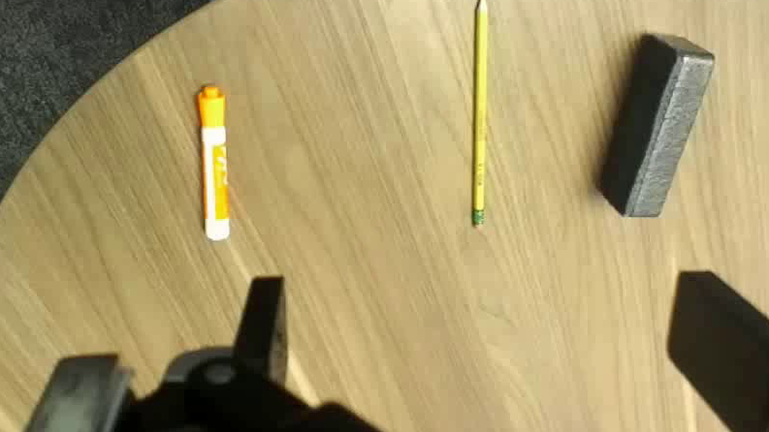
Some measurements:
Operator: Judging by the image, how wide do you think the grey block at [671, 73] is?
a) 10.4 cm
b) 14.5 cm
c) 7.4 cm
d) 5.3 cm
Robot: d
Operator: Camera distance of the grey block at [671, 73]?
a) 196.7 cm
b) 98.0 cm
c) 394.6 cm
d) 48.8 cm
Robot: d
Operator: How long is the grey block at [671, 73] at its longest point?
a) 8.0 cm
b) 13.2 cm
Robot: b
